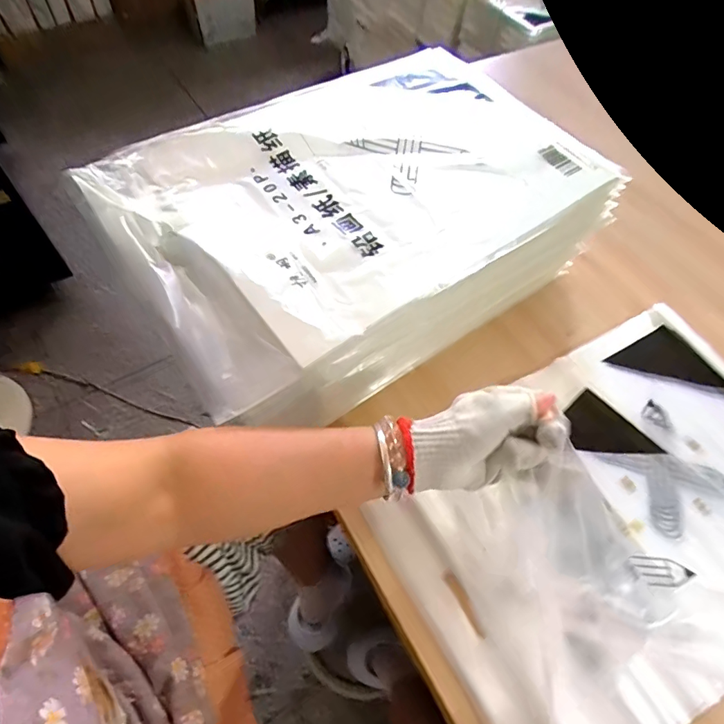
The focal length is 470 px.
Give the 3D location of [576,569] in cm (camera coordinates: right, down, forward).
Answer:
(16.9, 16.3, 36.7)

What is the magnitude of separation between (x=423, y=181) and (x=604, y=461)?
0.367 metres

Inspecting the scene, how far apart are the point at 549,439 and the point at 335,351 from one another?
179 mm

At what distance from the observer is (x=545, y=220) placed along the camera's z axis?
1.506 ft

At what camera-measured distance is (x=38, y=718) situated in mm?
217

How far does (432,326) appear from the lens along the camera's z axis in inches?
19.04

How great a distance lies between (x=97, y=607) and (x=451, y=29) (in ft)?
6.885

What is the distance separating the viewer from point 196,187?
18.09 inches

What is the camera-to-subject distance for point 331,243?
0.427 meters

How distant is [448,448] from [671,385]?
40.1 centimetres

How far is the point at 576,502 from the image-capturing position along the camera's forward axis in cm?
36.9

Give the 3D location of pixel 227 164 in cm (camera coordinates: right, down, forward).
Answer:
(-13.8, -20.2, 47.7)

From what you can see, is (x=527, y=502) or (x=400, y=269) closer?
(x=527, y=502)

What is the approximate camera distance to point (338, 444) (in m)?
0.348

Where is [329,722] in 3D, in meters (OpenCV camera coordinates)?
(-0.077, 0.867, 1.121)

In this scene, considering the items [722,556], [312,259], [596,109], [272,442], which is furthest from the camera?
[596,109]

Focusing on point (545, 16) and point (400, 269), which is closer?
point (400, 269)

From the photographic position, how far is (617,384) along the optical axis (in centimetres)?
57.7

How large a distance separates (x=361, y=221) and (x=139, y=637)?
0.430 meters

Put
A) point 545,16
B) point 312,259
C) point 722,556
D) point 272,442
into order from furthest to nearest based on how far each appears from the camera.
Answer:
point 545,16 → point 722,556 → point 312,259 → point 272,442

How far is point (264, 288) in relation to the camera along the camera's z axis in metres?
0.374

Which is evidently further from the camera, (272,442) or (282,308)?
(282,308)

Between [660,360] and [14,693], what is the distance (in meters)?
0.686
